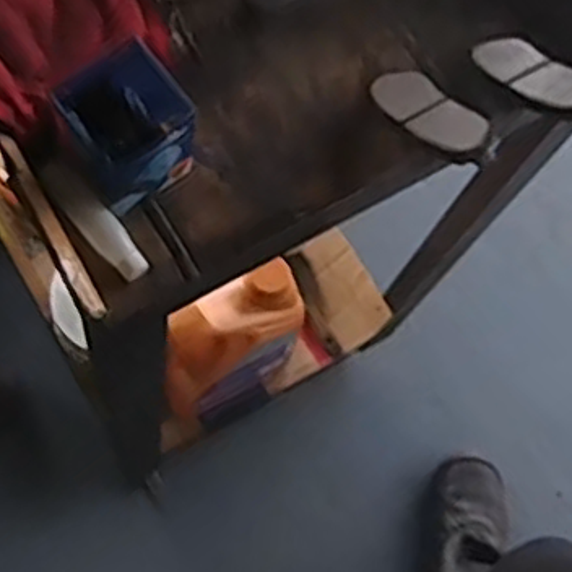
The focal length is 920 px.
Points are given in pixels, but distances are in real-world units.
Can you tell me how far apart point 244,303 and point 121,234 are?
49.5 centimetres

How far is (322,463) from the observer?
137.4 cm

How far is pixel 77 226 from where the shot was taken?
0.630 metres

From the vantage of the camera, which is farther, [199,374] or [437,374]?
[437,374]

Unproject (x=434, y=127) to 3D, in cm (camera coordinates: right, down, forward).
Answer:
(10.0, -10.9, 66.0)

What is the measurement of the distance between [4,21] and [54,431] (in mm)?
804

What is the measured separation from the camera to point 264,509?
4.349 ft

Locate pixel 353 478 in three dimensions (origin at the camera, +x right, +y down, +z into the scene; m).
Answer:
(0.096, 0.283, 1.375)

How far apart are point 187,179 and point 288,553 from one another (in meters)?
0.786

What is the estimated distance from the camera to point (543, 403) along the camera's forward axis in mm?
1438

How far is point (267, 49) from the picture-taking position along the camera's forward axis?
2.343 feet

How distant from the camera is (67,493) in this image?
1315mm

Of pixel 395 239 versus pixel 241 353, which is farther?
pixel 395 239

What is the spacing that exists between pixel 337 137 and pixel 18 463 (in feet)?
2.710

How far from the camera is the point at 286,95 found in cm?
70.7

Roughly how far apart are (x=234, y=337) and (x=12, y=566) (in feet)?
1.616

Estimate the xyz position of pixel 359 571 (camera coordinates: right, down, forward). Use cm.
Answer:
(10.1, 40.4, 132.5)

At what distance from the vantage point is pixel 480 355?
144.3cm

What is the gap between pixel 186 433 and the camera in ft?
4.182

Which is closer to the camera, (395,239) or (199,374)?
(199,374)
